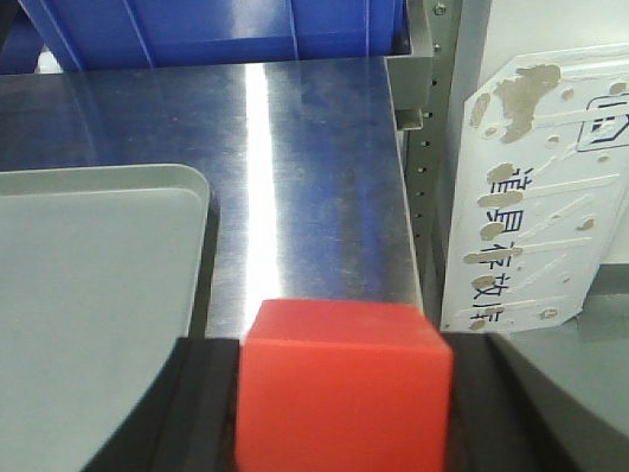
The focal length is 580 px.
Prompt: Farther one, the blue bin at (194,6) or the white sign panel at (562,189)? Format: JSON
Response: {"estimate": "white sign panel"}

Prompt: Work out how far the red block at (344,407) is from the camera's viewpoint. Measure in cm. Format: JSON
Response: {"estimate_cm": 8.4}

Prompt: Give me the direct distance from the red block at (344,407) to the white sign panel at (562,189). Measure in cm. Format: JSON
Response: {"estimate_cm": 94.4}

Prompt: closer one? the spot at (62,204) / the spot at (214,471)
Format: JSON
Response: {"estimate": "spot at (214,471)"}

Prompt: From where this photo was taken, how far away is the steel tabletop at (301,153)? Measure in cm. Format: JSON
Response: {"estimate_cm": 44.5}

